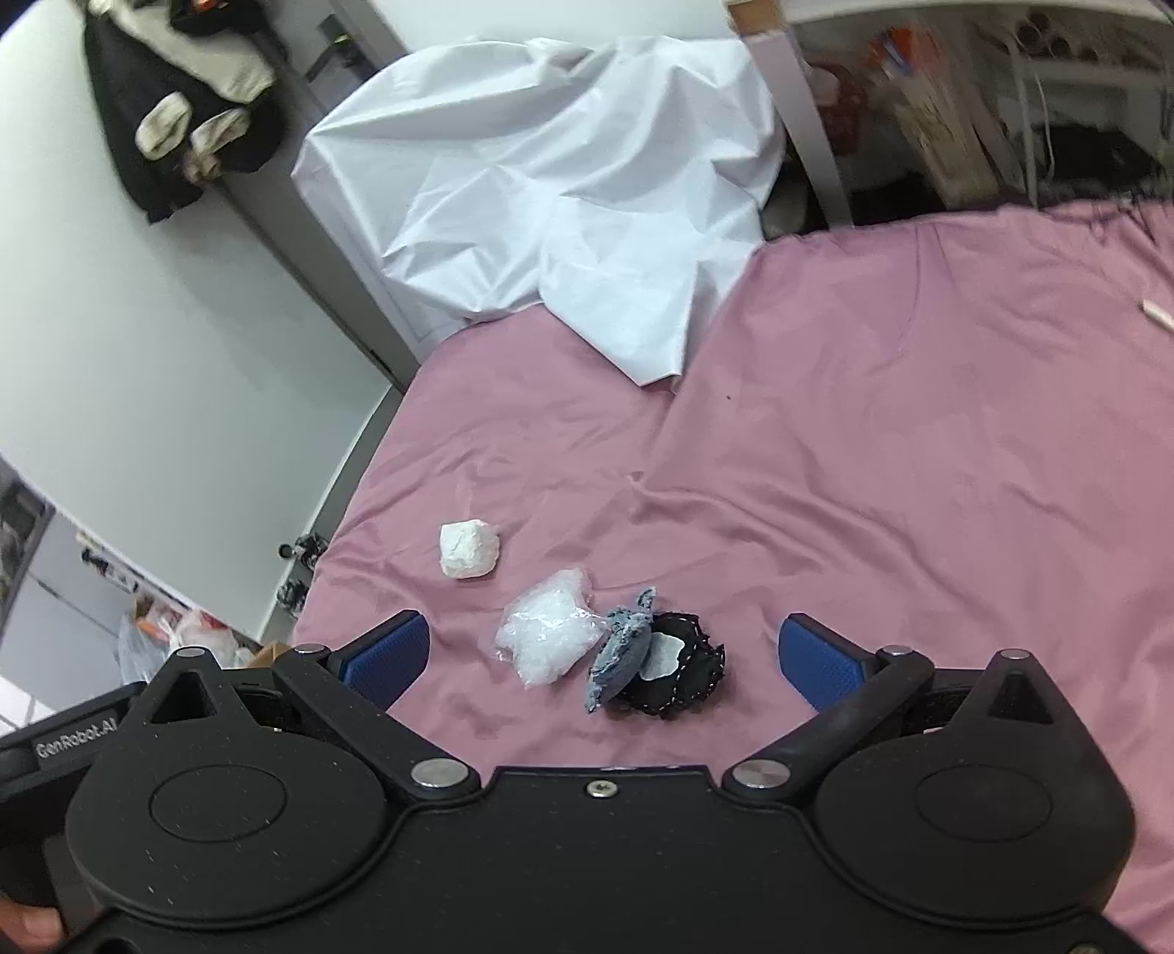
> Would the gripper, opening to 3 in, be wide enough for the wad? True or false?
True
> Hey, how would you shift the wad at pixel <468, 549> so it ends up where the bag at pixel <547, 632> is? Use the camera's left/right, up/down and forward/back. In inches, please. A rough figure will do.
right 3, down 1 and back 3
